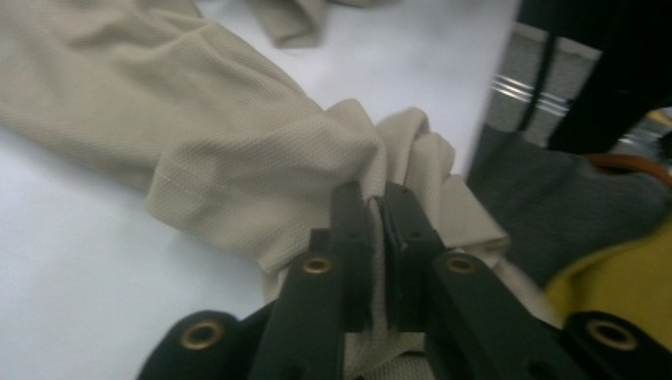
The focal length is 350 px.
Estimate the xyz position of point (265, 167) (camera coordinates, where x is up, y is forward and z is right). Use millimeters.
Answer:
(7, 105, -22)

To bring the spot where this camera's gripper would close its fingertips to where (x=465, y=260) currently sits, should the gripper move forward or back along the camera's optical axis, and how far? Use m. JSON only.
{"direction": "back", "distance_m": 0.045}

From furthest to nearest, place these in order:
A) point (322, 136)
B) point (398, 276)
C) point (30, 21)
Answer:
point (30, 21) → point (322, 136) → point (398, 276)

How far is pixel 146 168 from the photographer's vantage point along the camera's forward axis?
12.8 centimetres

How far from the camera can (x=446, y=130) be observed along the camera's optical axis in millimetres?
183

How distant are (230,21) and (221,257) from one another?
0.472 ft

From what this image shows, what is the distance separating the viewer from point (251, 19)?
20.0 centimetres

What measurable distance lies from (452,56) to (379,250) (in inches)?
6.77

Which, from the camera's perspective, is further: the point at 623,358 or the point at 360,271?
the point at 360,271

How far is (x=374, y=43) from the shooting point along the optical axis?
0.685 ft

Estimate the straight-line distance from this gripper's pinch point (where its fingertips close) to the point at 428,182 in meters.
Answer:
0.03

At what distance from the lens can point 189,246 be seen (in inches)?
4.98

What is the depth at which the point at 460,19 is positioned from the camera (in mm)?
235

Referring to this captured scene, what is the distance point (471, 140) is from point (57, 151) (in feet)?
0.62

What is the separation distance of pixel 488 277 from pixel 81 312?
0.13 metres

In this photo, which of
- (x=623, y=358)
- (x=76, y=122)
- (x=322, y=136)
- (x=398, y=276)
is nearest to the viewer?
(x=623, y=358)

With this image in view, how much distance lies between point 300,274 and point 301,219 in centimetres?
4.6

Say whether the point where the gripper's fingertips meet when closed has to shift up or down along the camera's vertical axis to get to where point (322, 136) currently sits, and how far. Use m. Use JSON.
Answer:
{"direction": "up", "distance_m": 0.023}

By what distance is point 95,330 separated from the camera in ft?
0.38

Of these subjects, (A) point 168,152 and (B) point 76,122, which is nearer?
(A) point 168,152

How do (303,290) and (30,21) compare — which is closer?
(303,290)

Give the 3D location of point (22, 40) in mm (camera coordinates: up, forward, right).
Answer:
(71, 162, -148)

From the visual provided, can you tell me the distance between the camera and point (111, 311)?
118mm

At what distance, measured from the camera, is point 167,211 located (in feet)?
0.35

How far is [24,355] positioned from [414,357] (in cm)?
12.1

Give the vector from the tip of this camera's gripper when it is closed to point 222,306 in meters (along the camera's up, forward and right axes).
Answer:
(-0.034, 0.008, -0.050)

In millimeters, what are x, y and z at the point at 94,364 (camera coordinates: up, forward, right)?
(-56, 110, -78)
